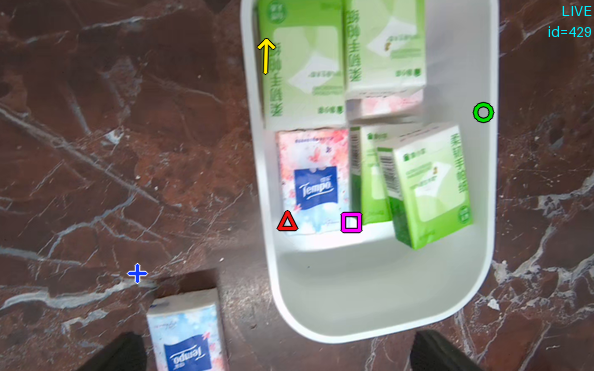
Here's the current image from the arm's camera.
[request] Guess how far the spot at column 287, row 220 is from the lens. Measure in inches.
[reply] Approx. 8.4 inches
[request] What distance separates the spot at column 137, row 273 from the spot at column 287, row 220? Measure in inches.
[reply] Approx. 5.1 inches
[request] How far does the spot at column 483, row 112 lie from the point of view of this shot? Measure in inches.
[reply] Approx. 7.9 inches
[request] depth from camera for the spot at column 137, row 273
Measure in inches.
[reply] Approx. 8.7 inches
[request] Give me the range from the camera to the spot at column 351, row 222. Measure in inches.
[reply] Approx. 10.1 inches
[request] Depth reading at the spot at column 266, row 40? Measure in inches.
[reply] Approx. 6.6 inches
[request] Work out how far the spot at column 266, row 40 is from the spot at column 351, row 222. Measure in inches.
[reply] Approx. 6.2 inches
